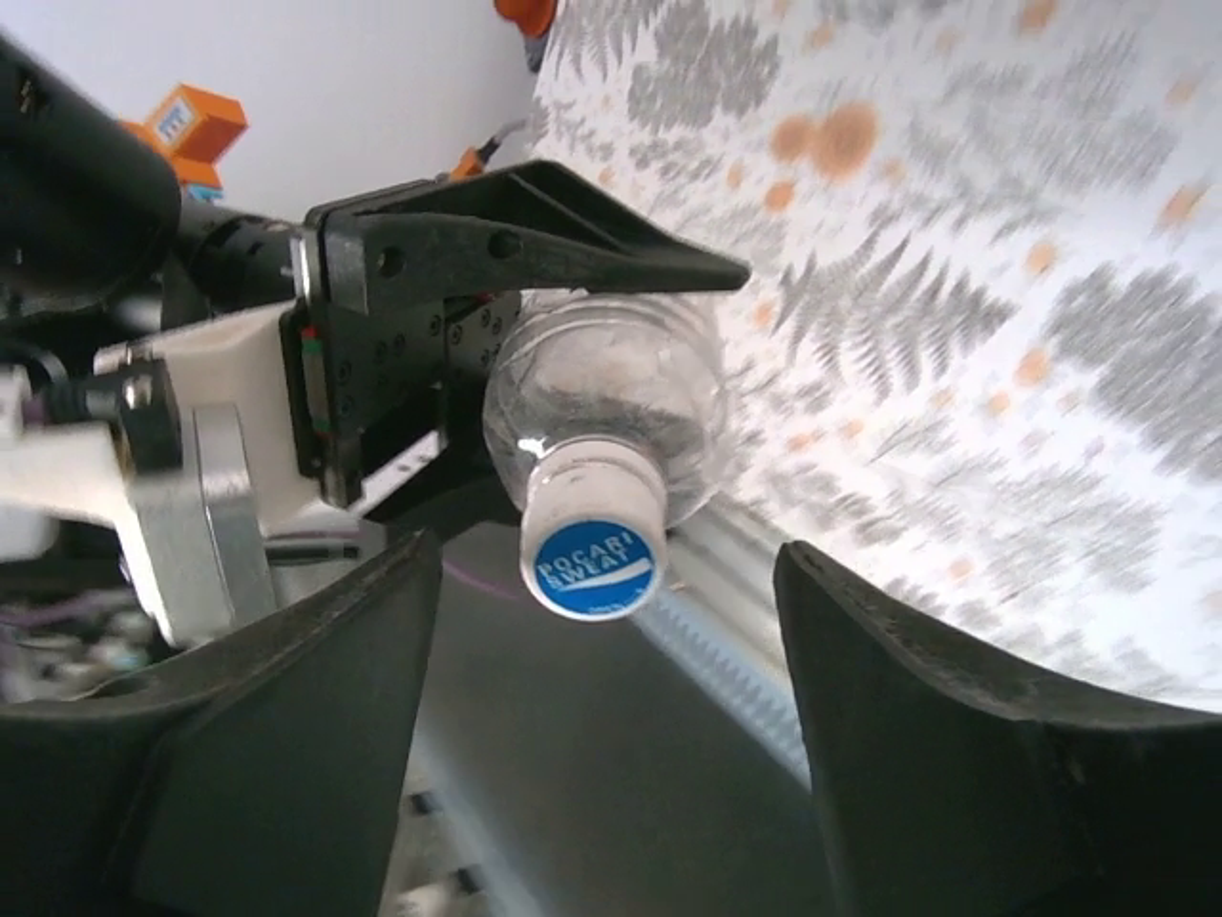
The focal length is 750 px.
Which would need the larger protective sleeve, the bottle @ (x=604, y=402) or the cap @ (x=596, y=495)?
the bottle
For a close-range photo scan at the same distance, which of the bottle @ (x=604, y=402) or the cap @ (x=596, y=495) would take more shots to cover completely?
the bottle
